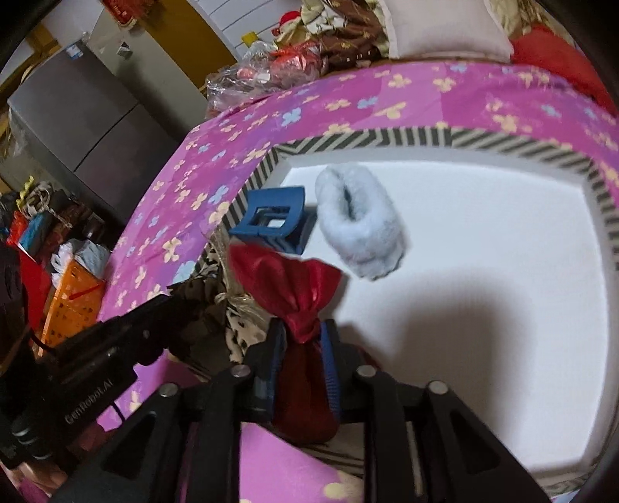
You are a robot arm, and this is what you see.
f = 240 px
Checking: how far is the spot at pixel (x=186, y=118) from my camera right now? Use a full sentence. Seen from the camera, the spot at pixel (x=186, y=118) lies at a depth of 125.2 centimeters.
Give me the depth of the spot at pixel (x=196, y=214). Use a full sentence. The range from the camera to the spot at pixel (x=196, y=214) is 32.9 centimeters.
Depth reading at the spot at pixel (x=495, y=322)? Use a full sentence. The spot at pixel (x=495, y=322) lies at roughly 9.7 centimeters from the camera.
Work out how far the spot at pixel (x=160, y=106) is from the camera's viewpoint. Use a full sentence. From the lens, the spot at pixel (x=160, y=106) is about 115.9 centimeters away.
Camera-to-spot at pixel (x=381, y=161) range? Use a full sentence. The spot at pixel (x=381, y=161) is at a depth of 19.5 centimeters.
Distance of the spot at pixel (x=253, y=104) from the lens? Use a full sentence. From the viewpoint of this photo, the spot at pixel (x=253, y=104) is 56.5 centimeters away.
Looking at this photo, what's the depth of the spot at pixel (x=352, y=306)? Use a full sentence. The spot at pixel (x=352, y=306) has a depth from the camera of 14.8 centimeters.
What is the true 3D distance from the spot at pixel (x=495, y=322) to the spot at pixel (x=196, y=214)? Use a full sentence. The direct distance between the spot at pixel (x=495, y=322) and the spot at pixel (x=196, y=214) works out to 37.0 centimeters.
